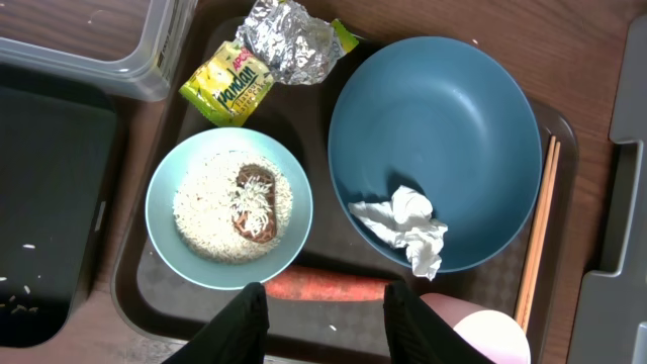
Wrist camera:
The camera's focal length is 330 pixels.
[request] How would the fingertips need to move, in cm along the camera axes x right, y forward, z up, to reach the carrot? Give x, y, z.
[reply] [-1.9, 17.3, -4.9]
